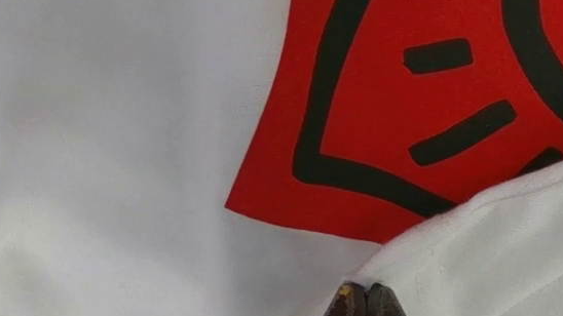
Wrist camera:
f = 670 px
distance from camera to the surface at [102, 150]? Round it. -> Roughly 0.17 m.
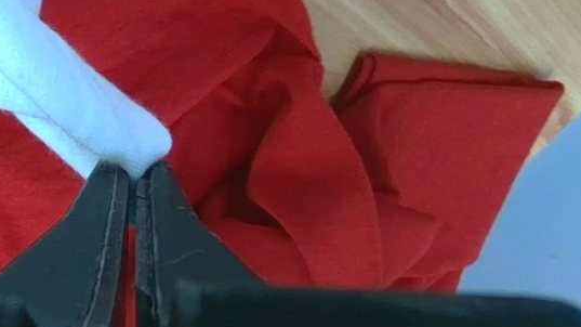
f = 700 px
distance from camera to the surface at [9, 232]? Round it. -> Roughly 0.22 m.
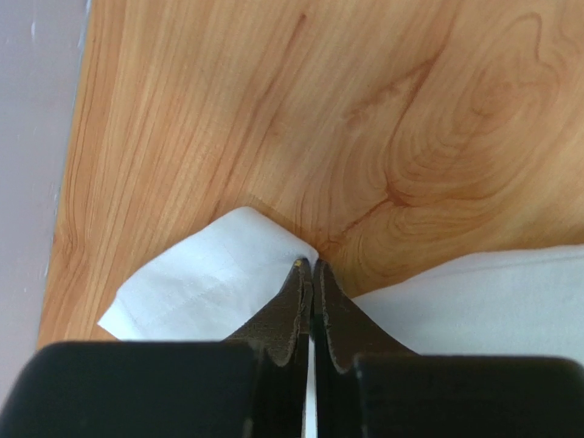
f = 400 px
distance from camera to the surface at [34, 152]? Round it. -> Roughly 0.20 m.
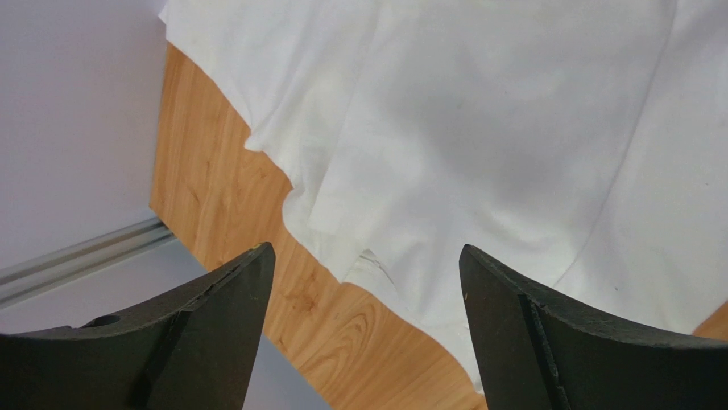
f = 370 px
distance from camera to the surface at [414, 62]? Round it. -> Roughly 0.24 m.
